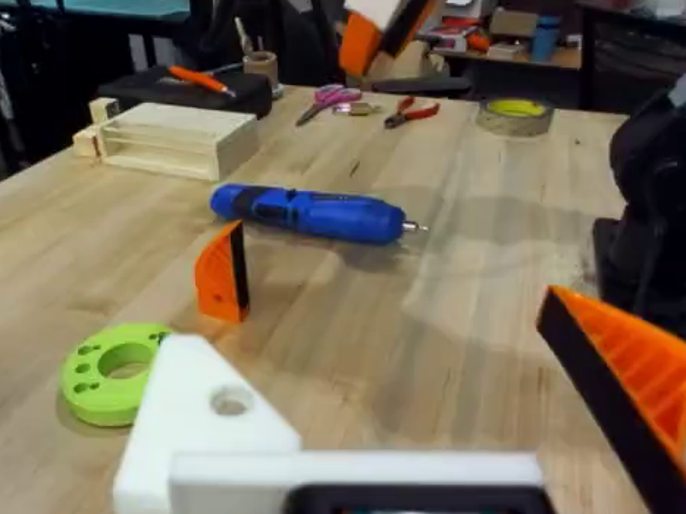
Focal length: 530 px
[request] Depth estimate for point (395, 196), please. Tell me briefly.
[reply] Maybe 634 millimetres.
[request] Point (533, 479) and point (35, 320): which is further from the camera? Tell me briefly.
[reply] Point (35, 320) lies farther out.
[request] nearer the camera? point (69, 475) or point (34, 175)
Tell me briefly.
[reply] Point (69, 475) sits closer.
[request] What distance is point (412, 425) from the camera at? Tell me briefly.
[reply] 357 millimetres or so.
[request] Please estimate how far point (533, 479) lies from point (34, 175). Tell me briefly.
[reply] Somewhere around 734 millimetres.
